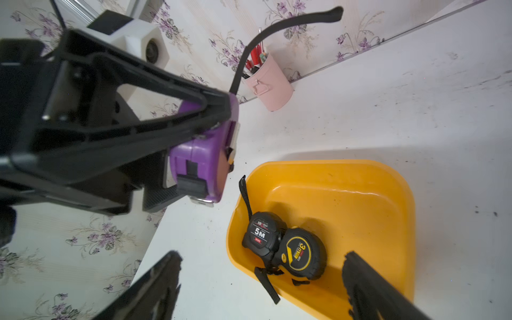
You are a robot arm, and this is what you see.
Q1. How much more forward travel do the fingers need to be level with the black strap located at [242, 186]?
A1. 8 in

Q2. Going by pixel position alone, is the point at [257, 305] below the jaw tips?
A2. yes

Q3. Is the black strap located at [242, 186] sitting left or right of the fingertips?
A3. left

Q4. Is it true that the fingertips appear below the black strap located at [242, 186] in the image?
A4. yes

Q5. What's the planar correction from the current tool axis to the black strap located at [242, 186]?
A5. 1 in left, then 4 in down

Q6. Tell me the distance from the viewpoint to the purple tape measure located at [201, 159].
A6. 4 in

